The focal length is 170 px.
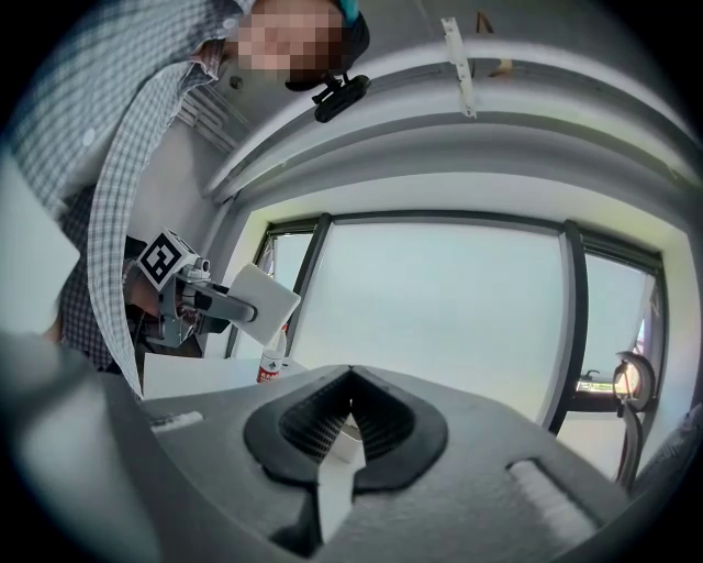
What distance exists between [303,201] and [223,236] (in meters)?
1.513

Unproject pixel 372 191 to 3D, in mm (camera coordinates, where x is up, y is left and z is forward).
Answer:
(550, -123, 961)

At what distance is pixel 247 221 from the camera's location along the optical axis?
1.622 m

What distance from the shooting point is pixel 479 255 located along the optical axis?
832mm

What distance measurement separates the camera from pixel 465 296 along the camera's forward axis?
32.12 inches

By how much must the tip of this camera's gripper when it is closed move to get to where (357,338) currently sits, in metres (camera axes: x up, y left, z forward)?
(-0.319, -0.035, 0.924)

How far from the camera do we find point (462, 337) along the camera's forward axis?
761mm

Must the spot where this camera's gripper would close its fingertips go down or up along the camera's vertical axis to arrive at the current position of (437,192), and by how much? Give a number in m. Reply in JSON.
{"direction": "up", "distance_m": 0.538}

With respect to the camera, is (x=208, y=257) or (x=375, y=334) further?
(x=208, y=257)

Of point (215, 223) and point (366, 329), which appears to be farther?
point (215, 223)

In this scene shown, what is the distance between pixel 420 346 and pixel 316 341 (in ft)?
2.339

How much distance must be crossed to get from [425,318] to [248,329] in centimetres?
88.3

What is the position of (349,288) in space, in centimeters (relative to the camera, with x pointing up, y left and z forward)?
(-6.0, 2.3, 116.1)

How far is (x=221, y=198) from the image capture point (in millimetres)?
1780

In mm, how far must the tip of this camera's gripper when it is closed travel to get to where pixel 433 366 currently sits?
907

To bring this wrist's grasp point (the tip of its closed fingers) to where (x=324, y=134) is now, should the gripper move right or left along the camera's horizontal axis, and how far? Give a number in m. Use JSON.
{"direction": "left", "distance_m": 0.162}

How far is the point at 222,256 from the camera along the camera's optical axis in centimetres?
171.7

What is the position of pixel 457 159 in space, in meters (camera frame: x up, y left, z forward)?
(0.601, -0.522, 0.643)

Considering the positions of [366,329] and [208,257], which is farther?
[208,257]

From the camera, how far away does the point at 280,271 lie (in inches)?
63.92

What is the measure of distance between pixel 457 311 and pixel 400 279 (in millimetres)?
384

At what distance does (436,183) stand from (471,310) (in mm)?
701

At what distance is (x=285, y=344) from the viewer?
445 millimetres

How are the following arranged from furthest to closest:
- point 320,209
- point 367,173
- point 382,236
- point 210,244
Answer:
point 210,244 → point 320,209 → point 382,236 → point 367,173

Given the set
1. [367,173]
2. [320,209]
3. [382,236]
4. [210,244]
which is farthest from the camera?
[210,244]

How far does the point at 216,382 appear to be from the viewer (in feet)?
1.189

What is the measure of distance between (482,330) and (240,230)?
233.6 cm
